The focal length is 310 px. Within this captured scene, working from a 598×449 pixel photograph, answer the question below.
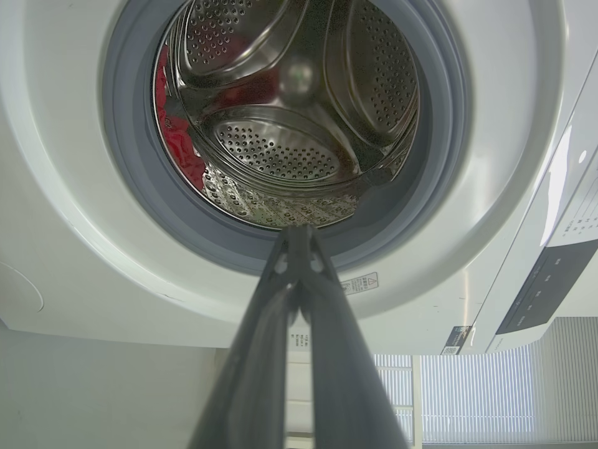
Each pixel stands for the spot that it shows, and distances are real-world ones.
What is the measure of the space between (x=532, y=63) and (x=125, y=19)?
33.9cm

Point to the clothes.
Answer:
[177, 140]

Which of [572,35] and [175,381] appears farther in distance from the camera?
[175,381]

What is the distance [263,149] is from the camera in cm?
72.4

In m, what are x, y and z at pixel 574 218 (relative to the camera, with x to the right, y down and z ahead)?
(0.293, -0.006, 0.316)

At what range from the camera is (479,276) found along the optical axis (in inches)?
14.10

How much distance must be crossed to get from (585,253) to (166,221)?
0.50 metres

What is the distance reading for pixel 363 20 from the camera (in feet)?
1.77

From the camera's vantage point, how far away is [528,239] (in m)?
0.33

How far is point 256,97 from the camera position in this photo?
25.62 inches

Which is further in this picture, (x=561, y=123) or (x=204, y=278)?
(x=204, y=278)

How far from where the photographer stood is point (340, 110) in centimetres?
64.4

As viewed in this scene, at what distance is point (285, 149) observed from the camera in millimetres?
721

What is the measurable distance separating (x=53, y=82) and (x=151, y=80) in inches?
3.88

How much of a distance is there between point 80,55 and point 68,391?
69.9 cm

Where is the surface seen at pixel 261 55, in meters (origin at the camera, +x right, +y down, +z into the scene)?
(-0.074, -0.333, 0.598)

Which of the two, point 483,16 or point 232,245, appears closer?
point 483,16

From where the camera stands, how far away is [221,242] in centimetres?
39.0
